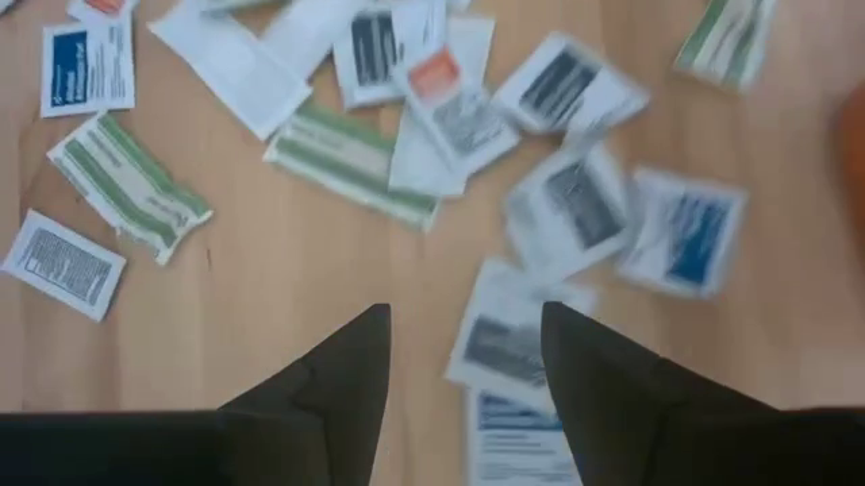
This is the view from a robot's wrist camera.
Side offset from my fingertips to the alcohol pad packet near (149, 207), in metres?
left: 0.144 metres
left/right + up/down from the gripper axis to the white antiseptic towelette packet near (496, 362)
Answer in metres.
right: 0.019 metres; down: 0.059 metres
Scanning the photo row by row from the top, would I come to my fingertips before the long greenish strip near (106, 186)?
no
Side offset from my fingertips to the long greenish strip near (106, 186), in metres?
left: 0.167 metres
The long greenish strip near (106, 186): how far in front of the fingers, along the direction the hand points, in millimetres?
110 millimetres
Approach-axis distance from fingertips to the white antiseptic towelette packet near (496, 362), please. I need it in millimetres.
64 millimetres
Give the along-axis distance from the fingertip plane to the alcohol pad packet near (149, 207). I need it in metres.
0.104 metres
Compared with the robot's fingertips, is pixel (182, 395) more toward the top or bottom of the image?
bottom
